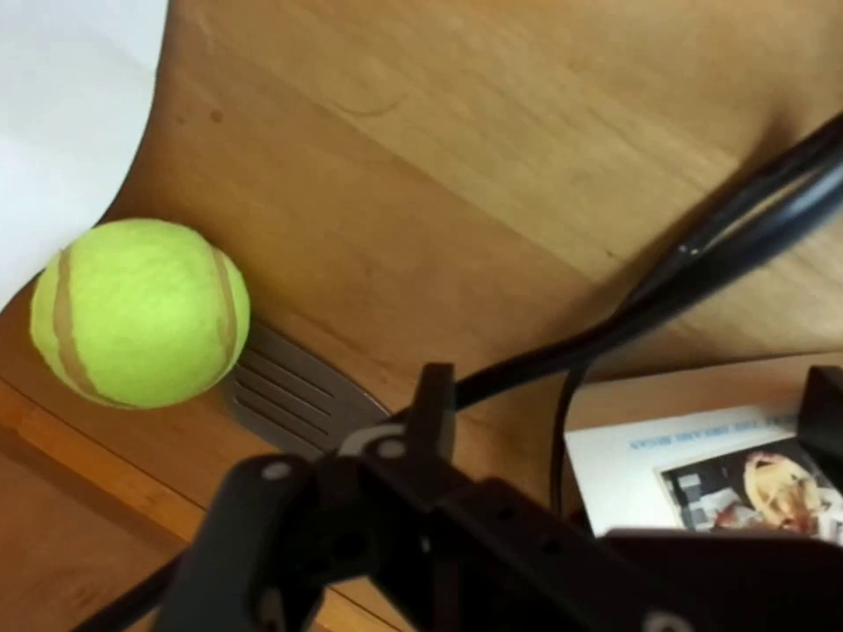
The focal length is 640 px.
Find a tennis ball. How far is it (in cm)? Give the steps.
Position in the image: (140, 315)
Edge pixels: (139, 219), (139, 409)
Span in the image = 409 - 219 = 190 px
True span ≈ 5.8 cm
Distance = focal length × true span / span in the image = 640 × 5.8 / 190 = 19.5 cm
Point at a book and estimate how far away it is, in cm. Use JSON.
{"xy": [631, 466], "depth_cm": 17.6}
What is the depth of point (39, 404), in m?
0.343
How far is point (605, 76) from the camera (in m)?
0.150
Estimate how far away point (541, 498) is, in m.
0.248
